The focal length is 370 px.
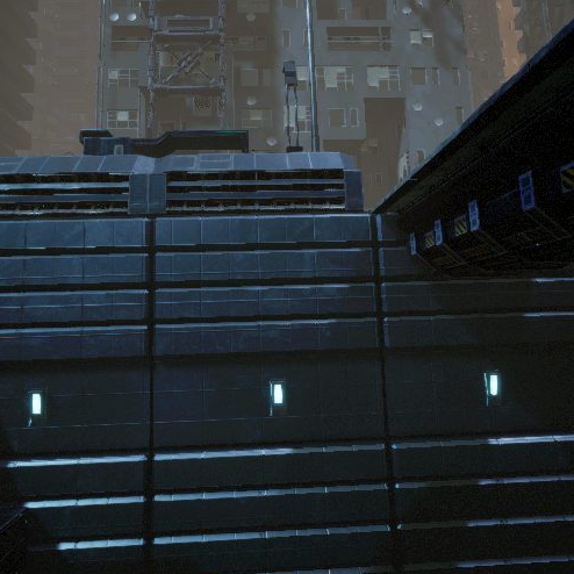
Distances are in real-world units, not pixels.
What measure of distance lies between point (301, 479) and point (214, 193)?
7739 millimetres

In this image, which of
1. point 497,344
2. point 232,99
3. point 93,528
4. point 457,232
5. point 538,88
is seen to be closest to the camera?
point 538,88

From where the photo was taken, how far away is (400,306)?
9.96 m

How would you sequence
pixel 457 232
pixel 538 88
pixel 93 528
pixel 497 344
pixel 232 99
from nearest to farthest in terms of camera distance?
pixel 538 88
pixel 457 232
pixel 93 528
pixel 497 344
pixel 232 99

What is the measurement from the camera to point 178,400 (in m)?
9.56

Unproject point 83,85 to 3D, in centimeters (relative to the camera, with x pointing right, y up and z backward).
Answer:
(-3128, 3096, -5434)

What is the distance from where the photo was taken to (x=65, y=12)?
176ft

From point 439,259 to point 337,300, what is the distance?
266 centimetres

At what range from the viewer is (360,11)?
30816mm

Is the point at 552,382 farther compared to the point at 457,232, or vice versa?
the point at 552,382

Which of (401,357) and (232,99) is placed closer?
(401,357)

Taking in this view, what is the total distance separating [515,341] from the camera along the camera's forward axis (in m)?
10.1

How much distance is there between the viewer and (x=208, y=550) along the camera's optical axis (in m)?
9.17

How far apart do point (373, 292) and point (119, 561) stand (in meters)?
8.96

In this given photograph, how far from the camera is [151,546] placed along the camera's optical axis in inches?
360

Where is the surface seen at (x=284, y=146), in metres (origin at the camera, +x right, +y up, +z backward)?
(-0.23, 9.55, -24.78)

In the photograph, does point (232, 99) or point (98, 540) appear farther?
point (232, 99)

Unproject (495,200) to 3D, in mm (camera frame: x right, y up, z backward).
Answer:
(3489, 1469, -6299)

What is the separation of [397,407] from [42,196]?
36.3 feet

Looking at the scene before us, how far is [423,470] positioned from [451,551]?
6.50 feet

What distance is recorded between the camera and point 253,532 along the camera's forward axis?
9356mm

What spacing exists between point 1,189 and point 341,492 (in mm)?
11959

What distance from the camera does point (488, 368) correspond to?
10223mm
